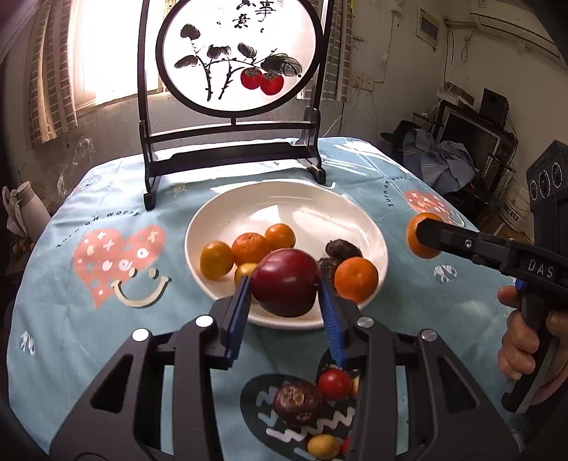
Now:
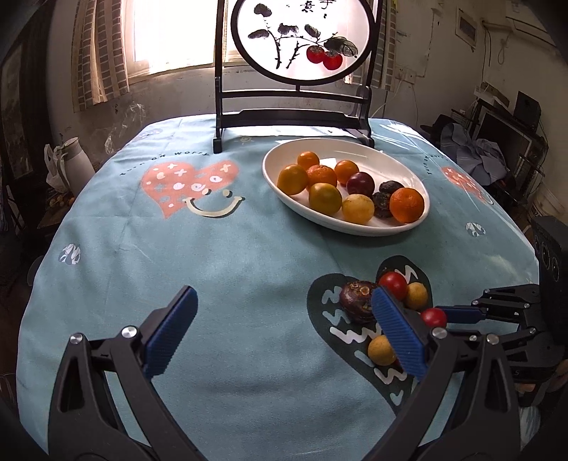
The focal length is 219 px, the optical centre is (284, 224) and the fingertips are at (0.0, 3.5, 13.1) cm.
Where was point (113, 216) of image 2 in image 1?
[53, 303]
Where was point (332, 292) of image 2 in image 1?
[266, 393]
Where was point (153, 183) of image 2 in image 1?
[84, 262]
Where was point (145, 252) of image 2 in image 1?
[85, 349]
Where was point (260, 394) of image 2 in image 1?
out of view
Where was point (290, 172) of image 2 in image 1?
[212, 253]
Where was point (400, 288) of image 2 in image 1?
[343, 386]
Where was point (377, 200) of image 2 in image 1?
[320, 270]
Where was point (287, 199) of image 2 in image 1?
[211, 285]
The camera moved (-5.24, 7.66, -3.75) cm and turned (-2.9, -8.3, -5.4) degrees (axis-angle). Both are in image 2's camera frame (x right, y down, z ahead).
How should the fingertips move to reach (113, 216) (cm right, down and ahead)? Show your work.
Same point in image 1: (53, 303)
Lens distortion: too large to triangulate
Depth ≈ 22.6 cm
Right of the camera ≈ -22.8 cm
Down from the camera ≈ -1.1 cm
Offset = (right, down, depth) − fingertips = (-22.8, -1.1, 22.6) − (0.0, 3.5, 13.1) = (-22.8, -4.6, 9.5) cm
Between the fingers? no
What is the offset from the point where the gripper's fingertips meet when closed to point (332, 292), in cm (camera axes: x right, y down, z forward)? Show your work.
Same point in image 1: (266, 393)
Lens distortion: too large to triangulate
Depth ≈ 19.7 cm
Right of the camera ≈ 4.5 cm
Down from the camera ≈ 6.4 cm
Offset = (right, down, depth) − fingertips = (4.5, 6.4, 19.7) − (0.0, 3.5, 13.1) = (4.5, 2.9, 6.6) cm
Between the fingers? no
